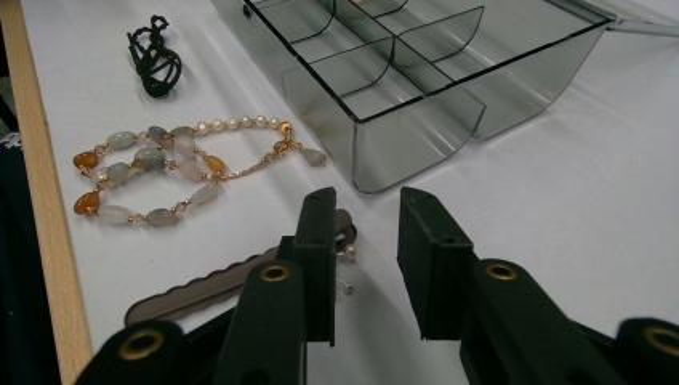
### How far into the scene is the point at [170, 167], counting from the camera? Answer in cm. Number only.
15.0

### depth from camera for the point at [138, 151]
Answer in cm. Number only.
15.0

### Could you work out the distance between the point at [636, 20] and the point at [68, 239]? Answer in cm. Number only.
33.7

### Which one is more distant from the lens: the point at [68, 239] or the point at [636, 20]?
point at [636, 20]

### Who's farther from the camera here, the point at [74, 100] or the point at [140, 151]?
point at [74, 100]

